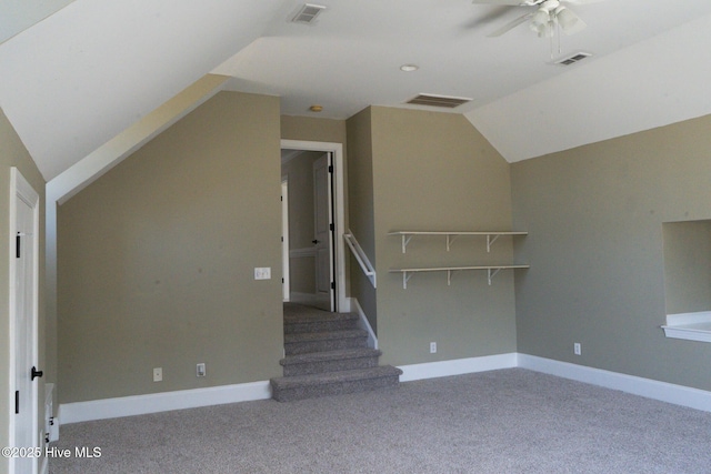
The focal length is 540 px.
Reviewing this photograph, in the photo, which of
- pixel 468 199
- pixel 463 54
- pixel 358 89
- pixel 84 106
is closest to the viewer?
pixel 84 106

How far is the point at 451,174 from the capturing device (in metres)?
6.25

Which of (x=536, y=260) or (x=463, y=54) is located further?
(x=536, y=260)

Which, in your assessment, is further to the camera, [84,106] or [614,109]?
[614,109]

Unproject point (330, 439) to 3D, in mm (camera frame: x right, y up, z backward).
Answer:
(-183, -1478, -3961)

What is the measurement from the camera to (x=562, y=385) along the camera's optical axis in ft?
17.8

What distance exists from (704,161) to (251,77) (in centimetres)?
393

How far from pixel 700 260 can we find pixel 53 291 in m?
5.63

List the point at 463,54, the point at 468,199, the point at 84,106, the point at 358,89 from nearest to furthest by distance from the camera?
1. the point at 84,106
2. the point at 463,54
3. the point at 358,89
4. the point at 468,199

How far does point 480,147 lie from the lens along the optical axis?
21.1ft

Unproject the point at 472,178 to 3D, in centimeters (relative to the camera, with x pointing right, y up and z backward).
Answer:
(138, 69, -637)

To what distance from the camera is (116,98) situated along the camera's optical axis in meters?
2.72

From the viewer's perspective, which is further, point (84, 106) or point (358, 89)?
point (358, 89)

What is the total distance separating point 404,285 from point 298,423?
2095mm

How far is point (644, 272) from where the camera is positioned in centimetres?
502

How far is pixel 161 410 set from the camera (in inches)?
189

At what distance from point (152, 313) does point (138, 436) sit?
1109mm

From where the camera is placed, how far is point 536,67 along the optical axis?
4785 mm

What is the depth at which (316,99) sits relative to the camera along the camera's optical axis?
5531mm

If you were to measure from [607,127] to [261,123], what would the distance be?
11.0ft

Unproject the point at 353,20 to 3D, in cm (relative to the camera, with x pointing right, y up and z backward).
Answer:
(-1, 151, -377)

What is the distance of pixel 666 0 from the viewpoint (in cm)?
353

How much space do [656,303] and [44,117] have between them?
4.94 metres
